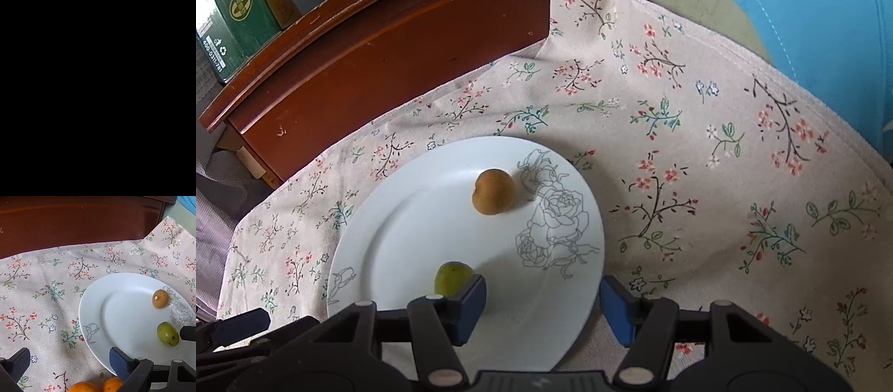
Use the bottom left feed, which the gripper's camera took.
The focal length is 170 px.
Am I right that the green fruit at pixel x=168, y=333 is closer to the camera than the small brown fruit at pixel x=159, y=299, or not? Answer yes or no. Yes
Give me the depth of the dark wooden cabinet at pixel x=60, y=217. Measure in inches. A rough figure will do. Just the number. 12
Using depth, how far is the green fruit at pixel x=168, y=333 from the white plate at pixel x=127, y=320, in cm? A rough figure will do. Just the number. 6
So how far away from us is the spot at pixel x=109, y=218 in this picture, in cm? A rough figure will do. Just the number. 34
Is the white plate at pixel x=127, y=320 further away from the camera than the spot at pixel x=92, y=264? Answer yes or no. No
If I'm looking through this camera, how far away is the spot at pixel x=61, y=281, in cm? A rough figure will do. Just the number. 29
